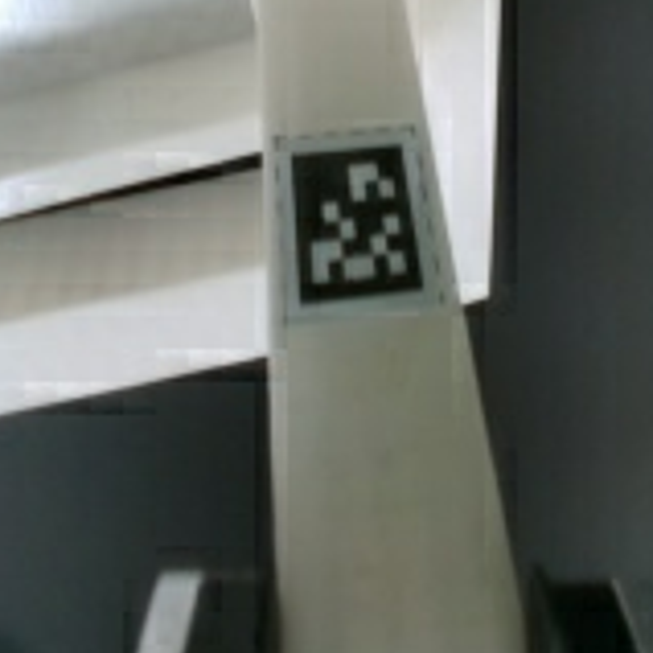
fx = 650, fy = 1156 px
Estimate how far from the lens the tagged leg seen at (367, 277) is. I need it in cm. Round it. 9 cm
In this picture, how far from the camera is the point at (96, 314) in cm? Round it. 20 cm
How far off is the point at (556, 117) from whoever took this picture in cm? Round it. 21 cm
Estimate depth: the point at (260, 322). I need it in cm. Round it. 20 cm
